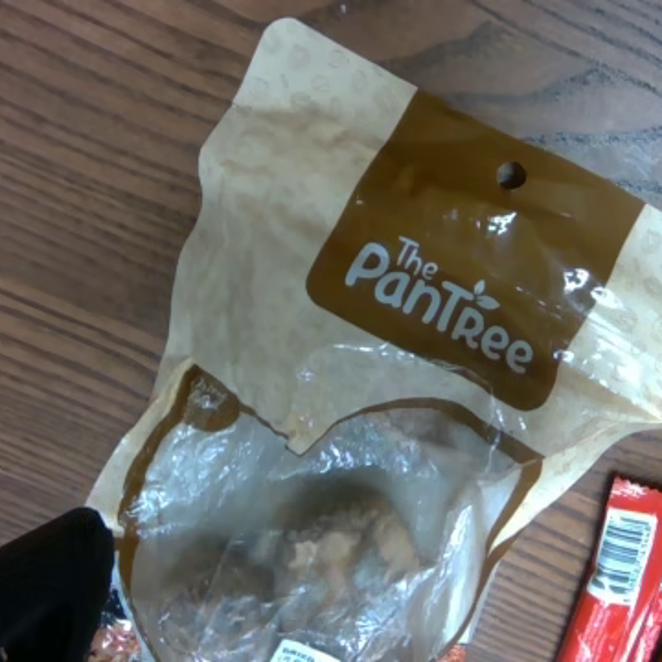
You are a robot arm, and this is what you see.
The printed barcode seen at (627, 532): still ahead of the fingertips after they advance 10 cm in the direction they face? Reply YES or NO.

NO

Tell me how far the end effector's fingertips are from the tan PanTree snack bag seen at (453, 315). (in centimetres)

7.1

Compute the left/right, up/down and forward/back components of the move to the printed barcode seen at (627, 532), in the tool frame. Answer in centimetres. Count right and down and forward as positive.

6.8, 6.8, 7.1

